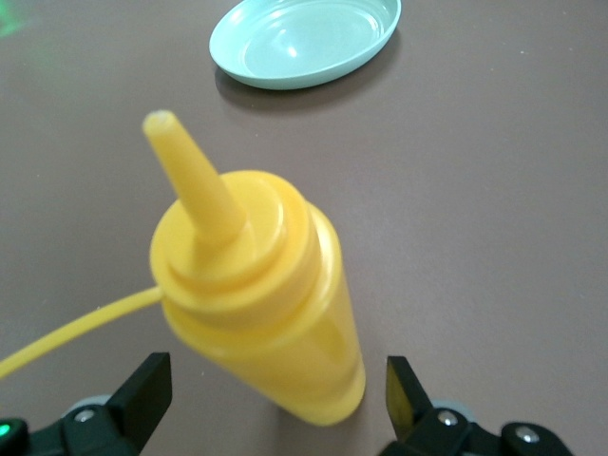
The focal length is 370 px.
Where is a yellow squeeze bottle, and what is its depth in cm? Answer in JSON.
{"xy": [245, 258], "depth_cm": 7.6}
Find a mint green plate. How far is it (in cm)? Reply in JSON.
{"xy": [281, 45], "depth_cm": 39.6}
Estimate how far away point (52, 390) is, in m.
0.233
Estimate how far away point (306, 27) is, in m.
0.405
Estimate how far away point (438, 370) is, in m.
0.194
